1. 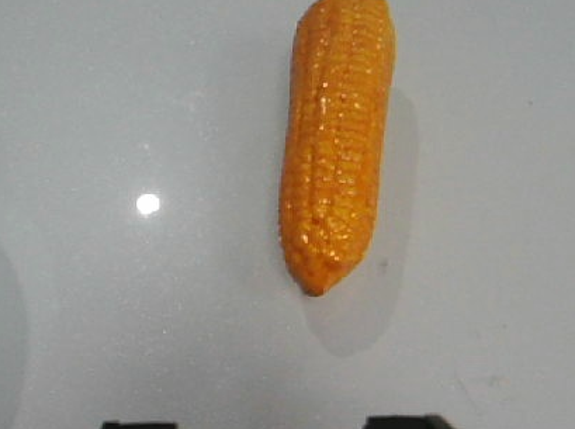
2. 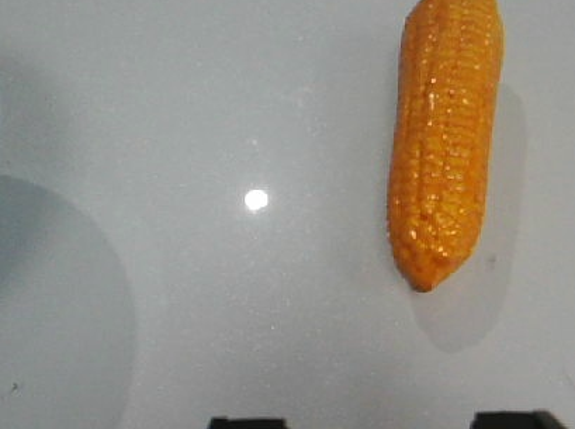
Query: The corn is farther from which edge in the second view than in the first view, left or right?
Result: left
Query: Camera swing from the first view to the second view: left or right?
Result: left
